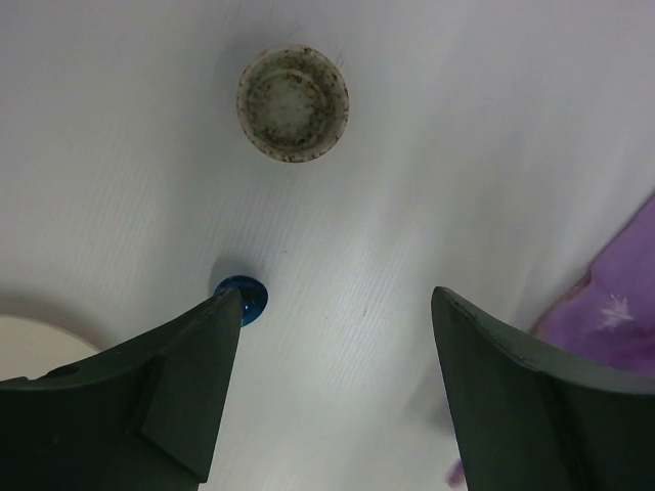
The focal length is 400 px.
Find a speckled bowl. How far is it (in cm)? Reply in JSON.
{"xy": [292, 94], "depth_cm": 28.3}
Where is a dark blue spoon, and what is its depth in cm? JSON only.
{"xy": [253, 292], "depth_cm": 29.0}
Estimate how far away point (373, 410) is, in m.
0.360
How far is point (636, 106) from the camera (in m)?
0.351
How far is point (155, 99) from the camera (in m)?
0.268
